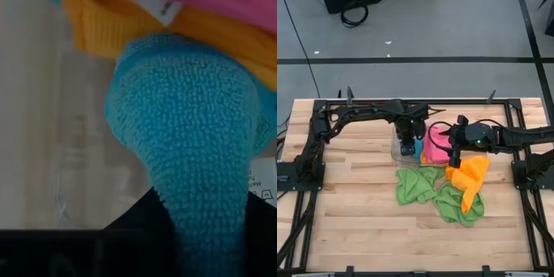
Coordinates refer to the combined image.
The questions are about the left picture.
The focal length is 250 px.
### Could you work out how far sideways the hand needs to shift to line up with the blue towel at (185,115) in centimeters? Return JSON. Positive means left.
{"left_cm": 0.7}

